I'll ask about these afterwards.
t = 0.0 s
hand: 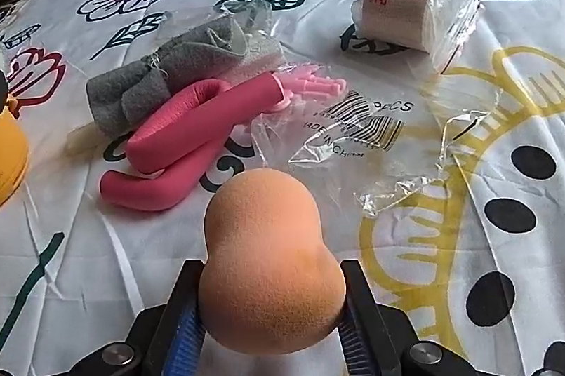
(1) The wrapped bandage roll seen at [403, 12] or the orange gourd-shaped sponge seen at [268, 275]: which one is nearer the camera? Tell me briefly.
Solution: The orange gourd-shaped sponge, it seems.
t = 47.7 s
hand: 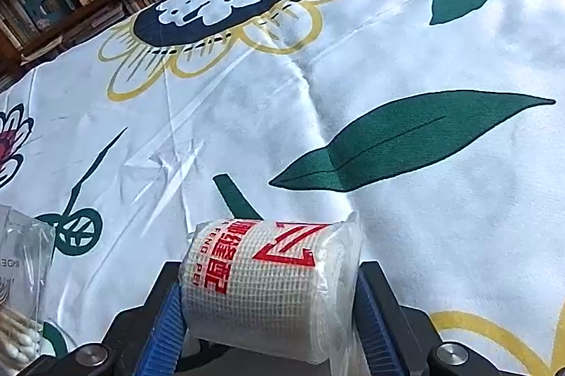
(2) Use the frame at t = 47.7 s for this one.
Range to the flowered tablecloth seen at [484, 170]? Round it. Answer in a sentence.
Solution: The flowered tablecloth seen at [484, 170] sits about 5 inches away.
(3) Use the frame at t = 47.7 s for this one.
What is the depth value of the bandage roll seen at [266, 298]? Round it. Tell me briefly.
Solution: Depth: 4 inches.
